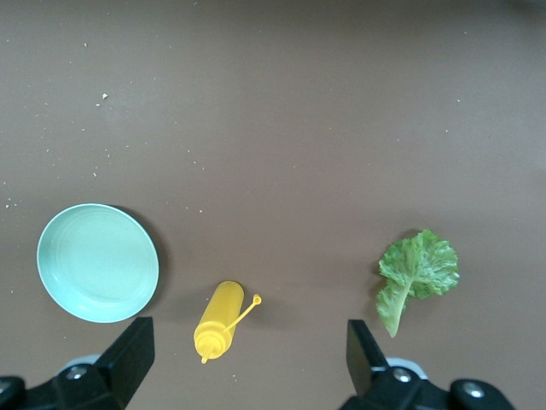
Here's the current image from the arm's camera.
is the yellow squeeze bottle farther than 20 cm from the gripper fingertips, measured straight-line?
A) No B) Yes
B)
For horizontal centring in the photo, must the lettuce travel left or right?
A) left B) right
A)
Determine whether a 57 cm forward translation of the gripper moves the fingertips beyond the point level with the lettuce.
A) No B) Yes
B)
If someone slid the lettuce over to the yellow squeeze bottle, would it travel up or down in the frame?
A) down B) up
A)
